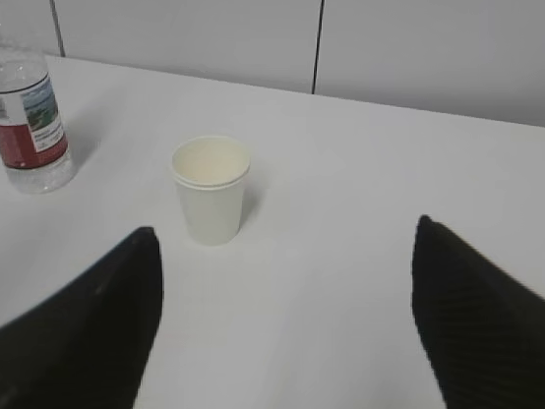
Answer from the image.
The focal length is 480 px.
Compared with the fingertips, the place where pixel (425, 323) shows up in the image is lower.
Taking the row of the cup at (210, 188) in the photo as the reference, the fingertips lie below it.
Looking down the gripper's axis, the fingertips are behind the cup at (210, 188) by 272 mm.
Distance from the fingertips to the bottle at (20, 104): 428 mm.
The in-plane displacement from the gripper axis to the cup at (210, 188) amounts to 63 mm to the left and 127 mm down.
